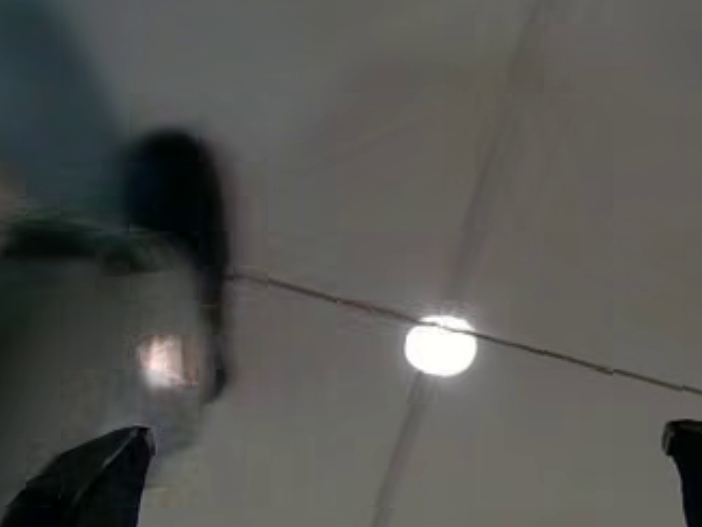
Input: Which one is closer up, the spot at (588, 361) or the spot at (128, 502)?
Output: The spot at (128, 502).
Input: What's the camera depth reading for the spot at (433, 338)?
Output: 620 millimeters.
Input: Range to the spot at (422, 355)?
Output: 622 millimeters.
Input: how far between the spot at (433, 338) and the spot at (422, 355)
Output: 15 millimeters.
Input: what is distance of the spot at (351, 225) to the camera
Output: 596 millimeters.
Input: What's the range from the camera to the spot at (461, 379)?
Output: 630 millimeters.
